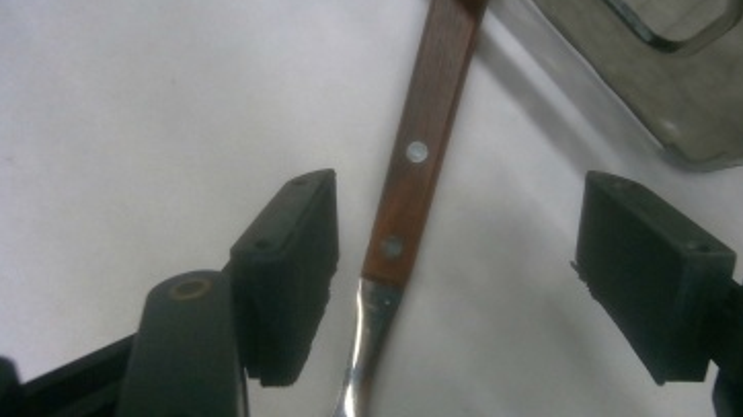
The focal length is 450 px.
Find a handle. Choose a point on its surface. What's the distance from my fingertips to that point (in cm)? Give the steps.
Where the fingertips would meet: at (453, 196), depth ≈ 11.2 cm
Handle: at (425, 130), depth ≈ 12.5 cm
Forward = object depth - fingertip depth = 12.5 - 11.2 = 1.3 cm
Right of the fingertips ≈ -0.7 cm
Down from the fingertips ≈ -1.8 cm
Total distance = √(forward² + right² + down²) = √(1.3² + (-0.7)² + (-1.8)²) = 2.3 cm
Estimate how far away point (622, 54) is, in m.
0.115
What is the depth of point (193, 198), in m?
0.135
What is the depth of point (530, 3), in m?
0.136
